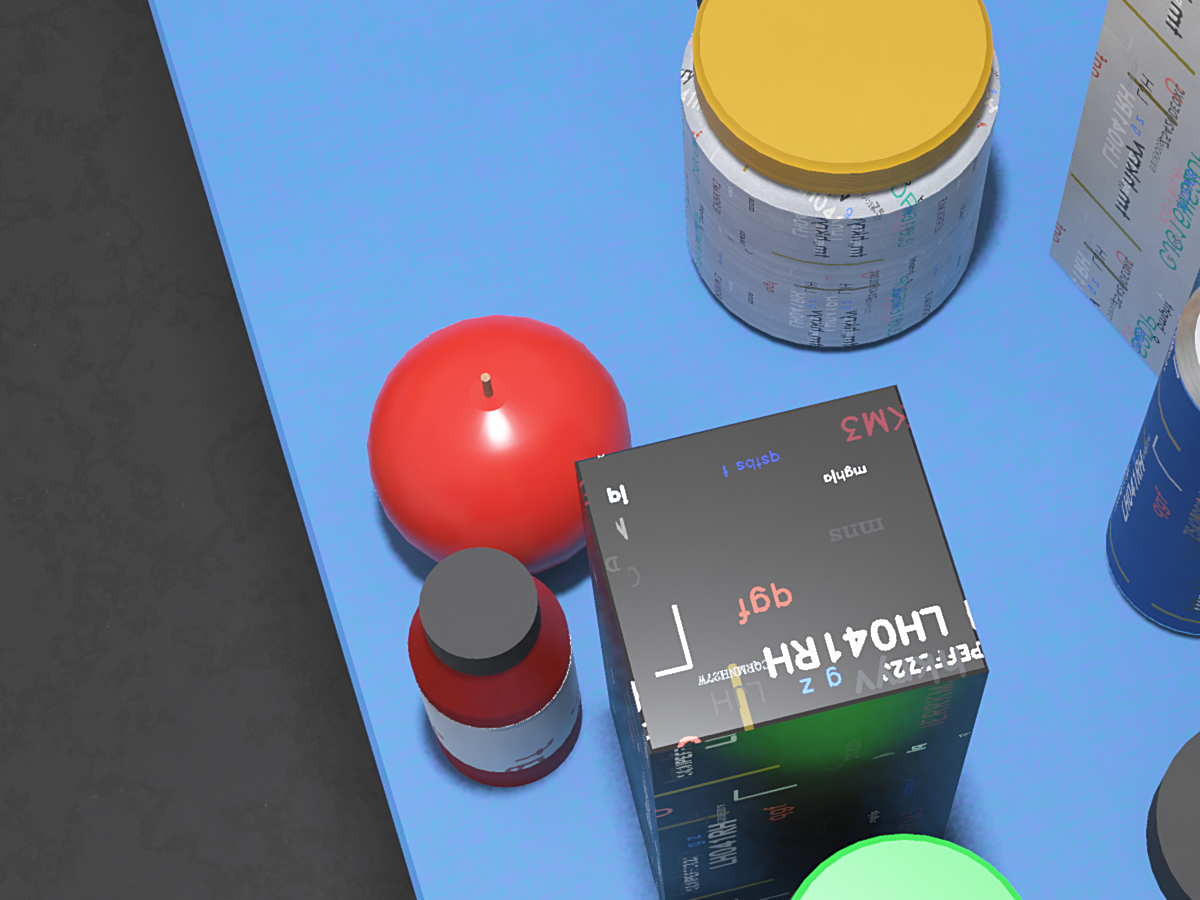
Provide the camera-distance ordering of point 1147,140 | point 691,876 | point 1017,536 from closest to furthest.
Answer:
point 691,876 < point 1147,140 < point 1017,536

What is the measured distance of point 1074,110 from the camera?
78.5 cm

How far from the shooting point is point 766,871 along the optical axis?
0.637 metres

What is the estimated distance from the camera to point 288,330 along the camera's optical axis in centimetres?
76.7

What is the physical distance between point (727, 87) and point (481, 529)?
5.38 inches

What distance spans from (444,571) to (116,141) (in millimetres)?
1224

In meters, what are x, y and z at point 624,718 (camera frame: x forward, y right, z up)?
(0.620, 0.006, -0.066)

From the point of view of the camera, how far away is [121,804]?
158.9 cm

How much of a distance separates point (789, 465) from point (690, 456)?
2.2 cm

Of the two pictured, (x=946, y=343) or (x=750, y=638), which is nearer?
(x=750, y=638)

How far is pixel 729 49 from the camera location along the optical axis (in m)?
0.679

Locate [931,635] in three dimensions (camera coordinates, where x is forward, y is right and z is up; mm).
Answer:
(533, 71, -39)

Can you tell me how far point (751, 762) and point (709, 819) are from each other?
1.49 inches

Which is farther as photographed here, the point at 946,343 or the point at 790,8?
the point at 946,343

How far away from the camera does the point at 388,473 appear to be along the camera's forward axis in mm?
689

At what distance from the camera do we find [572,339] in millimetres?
702

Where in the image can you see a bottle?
(495, 668)

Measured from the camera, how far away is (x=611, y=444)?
2.262 ft

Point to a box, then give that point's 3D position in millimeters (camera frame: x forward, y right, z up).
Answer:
[780,642], at (534, 39, -41)
